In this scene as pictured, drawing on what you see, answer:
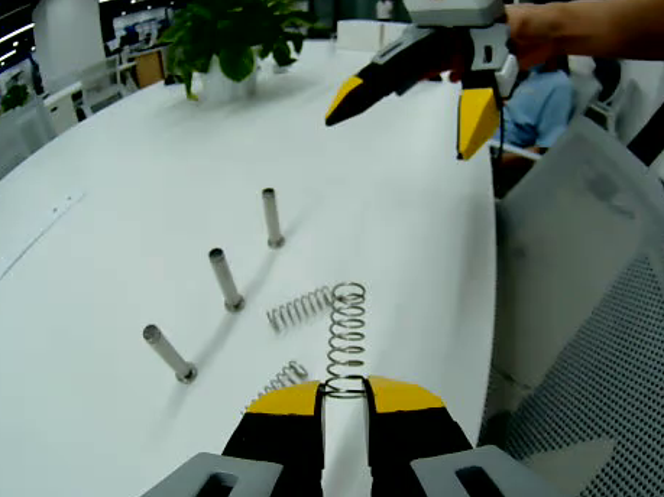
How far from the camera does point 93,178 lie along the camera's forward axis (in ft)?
1.355

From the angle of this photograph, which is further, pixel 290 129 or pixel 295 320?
pixel 290 129

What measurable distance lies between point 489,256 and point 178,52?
0.759 metres

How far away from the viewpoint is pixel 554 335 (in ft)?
0.672

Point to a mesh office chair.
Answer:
(615, 322)

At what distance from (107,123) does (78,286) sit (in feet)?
2.188

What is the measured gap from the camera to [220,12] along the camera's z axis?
1.514 feet

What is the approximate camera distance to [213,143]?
0.469 m

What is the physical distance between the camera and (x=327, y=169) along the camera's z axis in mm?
395

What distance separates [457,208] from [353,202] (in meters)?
0.123

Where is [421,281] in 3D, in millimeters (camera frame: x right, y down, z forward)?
(79, 29, 262)

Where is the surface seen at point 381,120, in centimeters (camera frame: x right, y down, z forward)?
(9.1, -23.8, 53.0)

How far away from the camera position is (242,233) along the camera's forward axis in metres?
0.307

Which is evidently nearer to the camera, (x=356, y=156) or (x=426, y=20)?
(x=426, y=20)

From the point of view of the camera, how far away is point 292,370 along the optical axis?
198mm

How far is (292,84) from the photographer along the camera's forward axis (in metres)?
0.739

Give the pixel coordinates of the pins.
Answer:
(226,279)

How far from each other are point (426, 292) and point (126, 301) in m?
0.275

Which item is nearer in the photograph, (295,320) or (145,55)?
(295,320)
